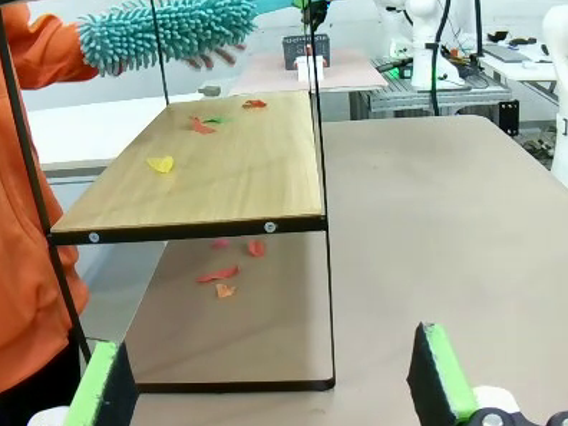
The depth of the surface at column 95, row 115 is 142 centimeters.
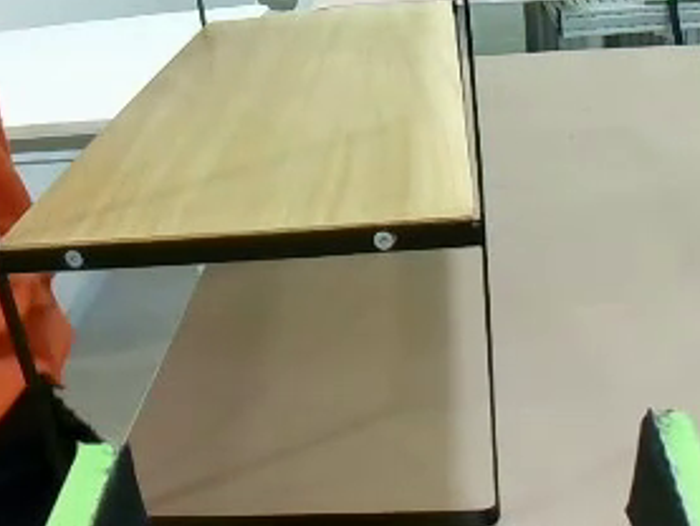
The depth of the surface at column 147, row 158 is 44 centimeters.
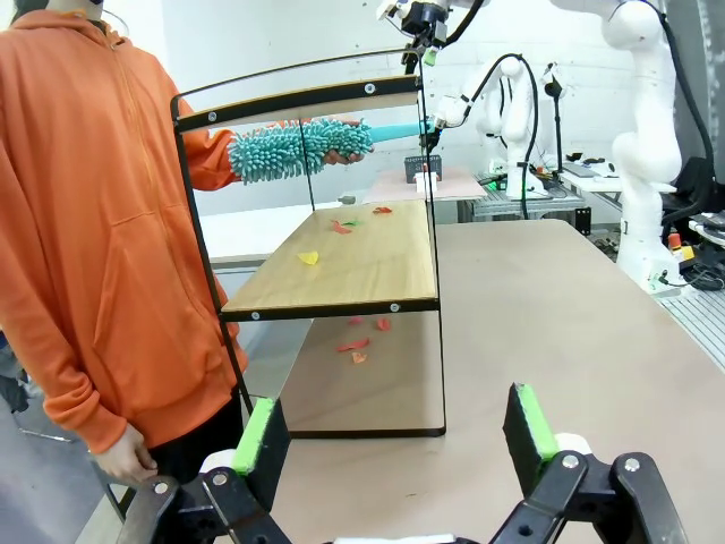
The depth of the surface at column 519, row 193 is 197 centimeters.
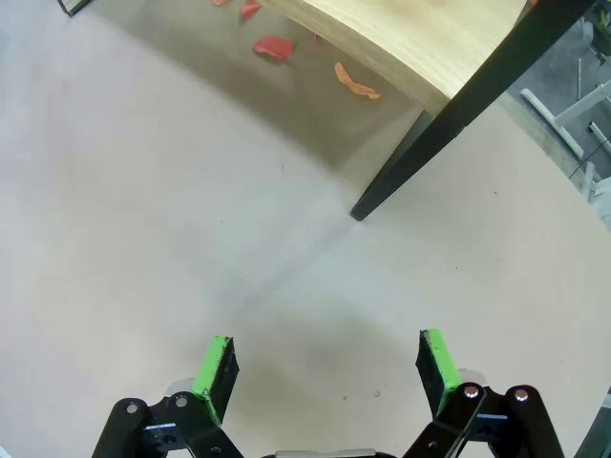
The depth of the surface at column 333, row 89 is 29 centimeters.
